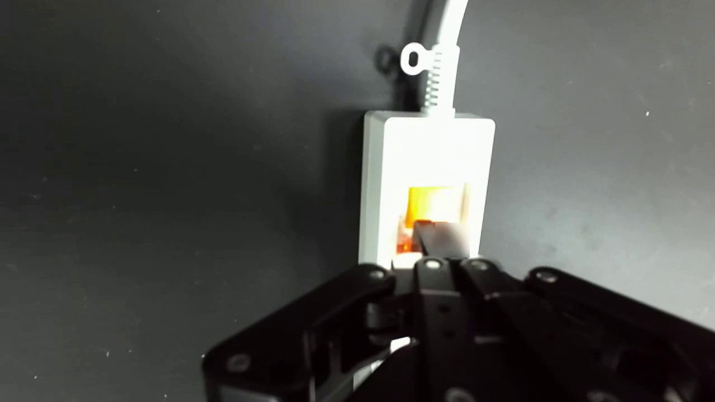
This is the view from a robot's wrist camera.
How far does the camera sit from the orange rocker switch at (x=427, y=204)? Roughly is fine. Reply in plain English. Roughly 7 in.
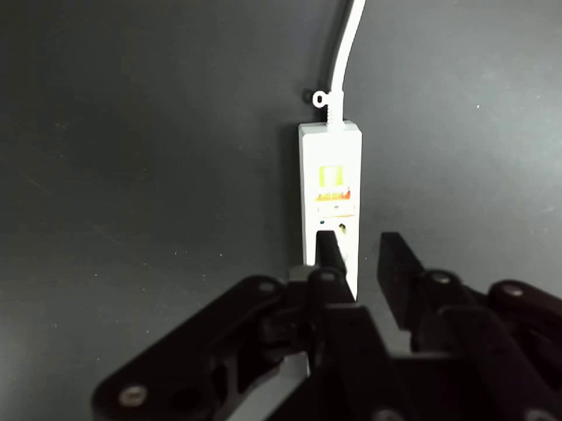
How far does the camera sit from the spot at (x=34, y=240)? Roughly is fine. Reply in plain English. Roughly 17 in.
